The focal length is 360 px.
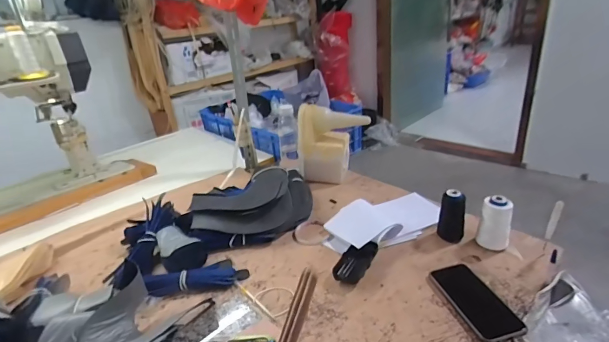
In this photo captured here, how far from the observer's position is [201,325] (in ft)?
1.836

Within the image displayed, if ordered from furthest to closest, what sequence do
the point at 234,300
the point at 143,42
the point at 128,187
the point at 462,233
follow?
1. the point at 143,42
2. the point at 128,187
3. the point at 462,233
4. the point at 234,300

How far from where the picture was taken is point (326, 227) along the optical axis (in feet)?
2.552

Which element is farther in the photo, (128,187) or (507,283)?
(128,187)

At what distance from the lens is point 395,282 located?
0.636 metres

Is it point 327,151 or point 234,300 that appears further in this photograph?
point 327,151

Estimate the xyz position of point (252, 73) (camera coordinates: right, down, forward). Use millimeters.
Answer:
(-382, -718, 2627)

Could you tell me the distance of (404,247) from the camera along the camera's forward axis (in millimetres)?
723

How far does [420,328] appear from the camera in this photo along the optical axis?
54.4 centimetres

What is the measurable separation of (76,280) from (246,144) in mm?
519

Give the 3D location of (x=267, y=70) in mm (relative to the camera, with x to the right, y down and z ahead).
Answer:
(-295, -803, 2844)

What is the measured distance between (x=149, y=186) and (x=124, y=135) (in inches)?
61.70

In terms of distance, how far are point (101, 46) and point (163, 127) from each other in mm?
577

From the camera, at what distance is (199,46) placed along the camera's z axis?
2234mm

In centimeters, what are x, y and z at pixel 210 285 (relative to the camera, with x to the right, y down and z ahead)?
(-17.2, 20.8, 65.0)

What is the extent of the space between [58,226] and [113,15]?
157.9 cm

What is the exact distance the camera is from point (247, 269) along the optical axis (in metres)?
0.691

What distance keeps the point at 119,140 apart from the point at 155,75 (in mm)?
585

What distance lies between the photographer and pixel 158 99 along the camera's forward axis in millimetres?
2185

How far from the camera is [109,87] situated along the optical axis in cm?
222.1

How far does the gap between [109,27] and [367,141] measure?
1.965 meters

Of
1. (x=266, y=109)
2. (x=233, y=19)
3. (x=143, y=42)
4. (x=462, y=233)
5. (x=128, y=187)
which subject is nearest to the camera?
(x=462, y=233)

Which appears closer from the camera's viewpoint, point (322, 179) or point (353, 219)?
point (353, 219)
